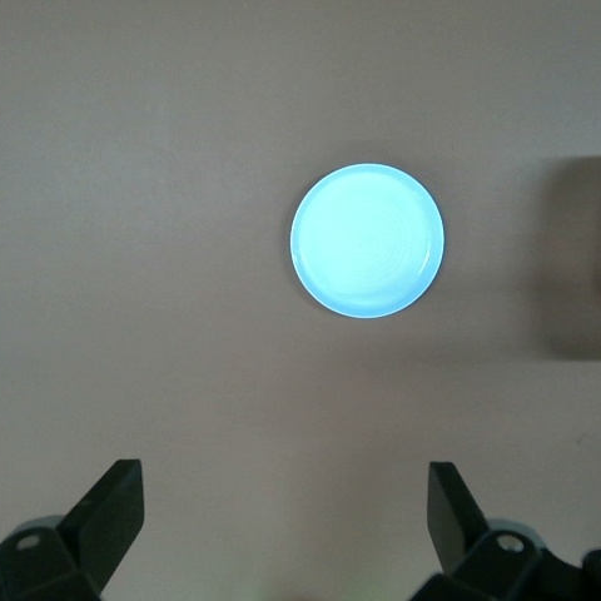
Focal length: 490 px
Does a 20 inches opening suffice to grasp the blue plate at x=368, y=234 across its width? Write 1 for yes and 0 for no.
1

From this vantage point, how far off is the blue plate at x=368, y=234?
59.8 centimetres

